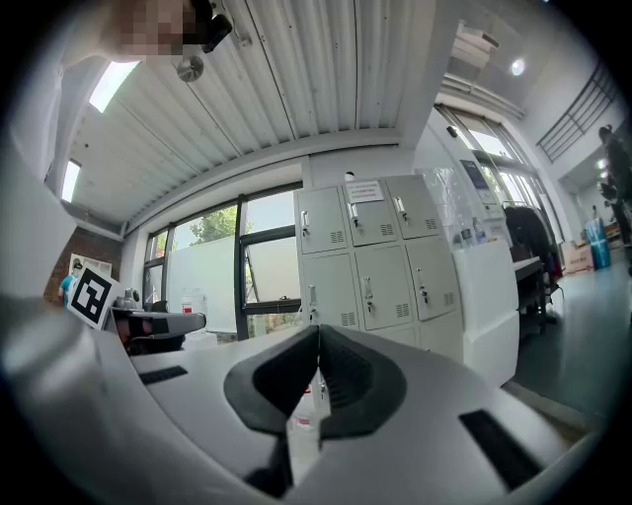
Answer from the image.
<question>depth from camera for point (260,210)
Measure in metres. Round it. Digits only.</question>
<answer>1.91</answer>
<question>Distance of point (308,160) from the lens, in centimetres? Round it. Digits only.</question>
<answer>157</answer>
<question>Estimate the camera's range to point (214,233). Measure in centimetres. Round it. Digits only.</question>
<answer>196</answer>
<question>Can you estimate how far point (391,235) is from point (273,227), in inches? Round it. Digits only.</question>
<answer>56</answer>
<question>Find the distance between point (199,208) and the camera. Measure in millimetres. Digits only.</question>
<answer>1984</answer>
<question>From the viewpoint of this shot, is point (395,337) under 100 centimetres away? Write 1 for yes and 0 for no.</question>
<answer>1</answer>
